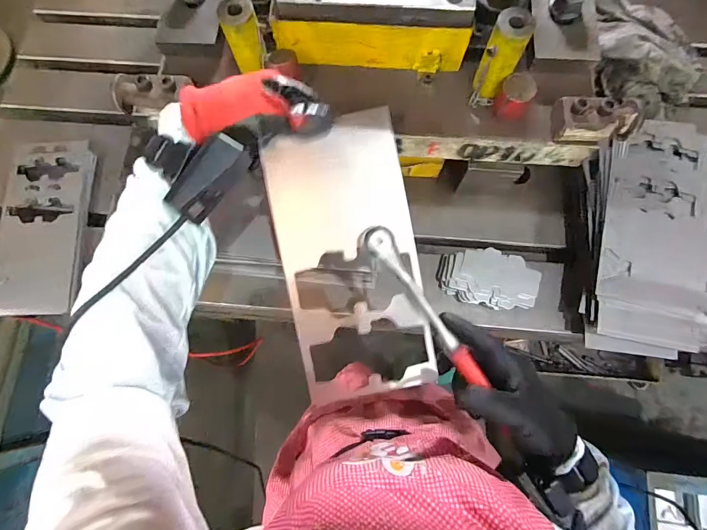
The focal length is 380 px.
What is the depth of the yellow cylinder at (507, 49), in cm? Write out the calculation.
Opposite edges: (522, 7), (482, 105)
Real size ≈ 12.0 cm
Apparent size = sqrt((522 - 482)^2 + (105 - 7)^2) = 106 px
Distance from the camera = focal length * real size / apparent size = 380 * 12.0 / 106 = 43.0 cm
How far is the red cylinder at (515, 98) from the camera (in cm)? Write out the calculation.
Opposite edges: (527, 71), (503, 119)
Real size ≈ 6.2 cm
Apparent size = sqrt((527 - 503)^2 + (119 - 71)^2) = 54 px
Distance from the camera = focal length * real size / apparent size = 380 * 6.2 / 54 = 43.6 cm
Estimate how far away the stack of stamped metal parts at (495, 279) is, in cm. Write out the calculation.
Opposite edges: (437, 266), (539, 289)
Real size ≈ 14.6 cm
Apparent size = sqrt((539 - 437)^2 + (289 - 266)^2) = 105 px
Distance from the camera = focal length * real size / apparent size = 380 * 14.6 / 105 = 52.8 cm
